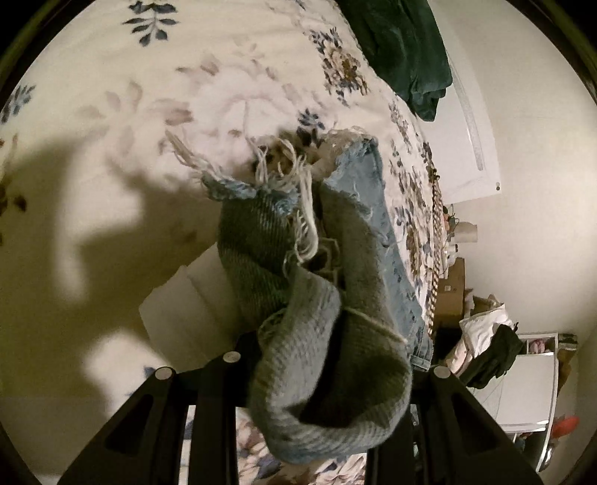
| floral blanket (x, y) | (187, 93) |
